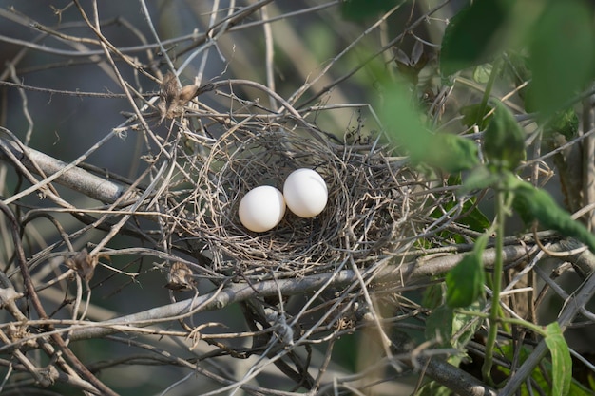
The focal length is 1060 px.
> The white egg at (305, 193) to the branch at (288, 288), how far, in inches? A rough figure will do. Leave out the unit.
3
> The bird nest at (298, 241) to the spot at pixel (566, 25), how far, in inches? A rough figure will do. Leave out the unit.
12
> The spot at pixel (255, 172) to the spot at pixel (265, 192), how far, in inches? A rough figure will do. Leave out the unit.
1
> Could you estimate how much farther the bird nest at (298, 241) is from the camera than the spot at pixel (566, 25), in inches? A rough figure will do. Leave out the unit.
11
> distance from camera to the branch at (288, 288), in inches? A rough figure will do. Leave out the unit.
21
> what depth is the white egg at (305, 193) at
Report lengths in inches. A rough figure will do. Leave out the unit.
23
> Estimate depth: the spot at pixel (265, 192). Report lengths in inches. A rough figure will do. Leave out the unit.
24
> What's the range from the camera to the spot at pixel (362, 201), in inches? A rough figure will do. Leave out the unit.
22
